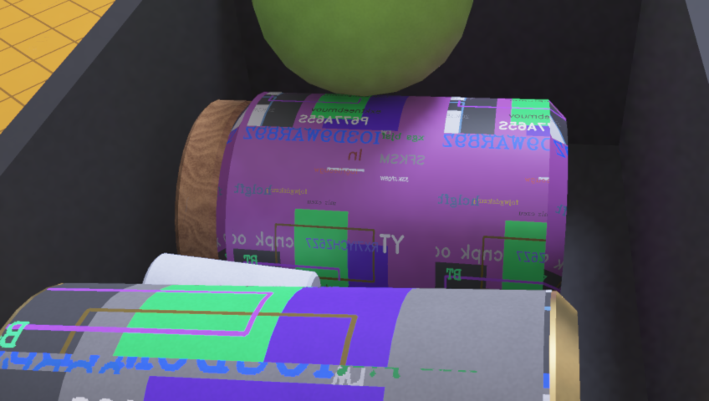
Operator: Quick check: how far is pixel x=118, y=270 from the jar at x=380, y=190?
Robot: Roughly 3.7 inches.
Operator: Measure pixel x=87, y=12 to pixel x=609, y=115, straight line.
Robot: Roughly 14.2 inches.
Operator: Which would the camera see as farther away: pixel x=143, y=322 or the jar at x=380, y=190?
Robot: The jar at x=380, y=190.
